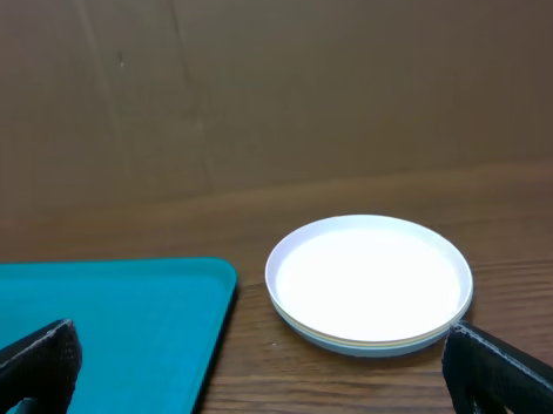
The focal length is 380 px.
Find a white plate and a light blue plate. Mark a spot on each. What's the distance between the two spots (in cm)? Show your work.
White plate: at (369, 277), depth ≈ 38.0 cm
Light blue plate: at (147, 306), depth ≈ 40.6 cm
Difference in the image plane ≈ 23.2 cm
Depth difference = 40.6 - 38.0 = 2.6 cm
Distance = √(difference in the image plane² + depth difference²) = √(23.2² + 2.6²) = 23.3 cm
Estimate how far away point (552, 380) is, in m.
0.06
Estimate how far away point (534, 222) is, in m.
0.43
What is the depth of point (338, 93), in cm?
56.5
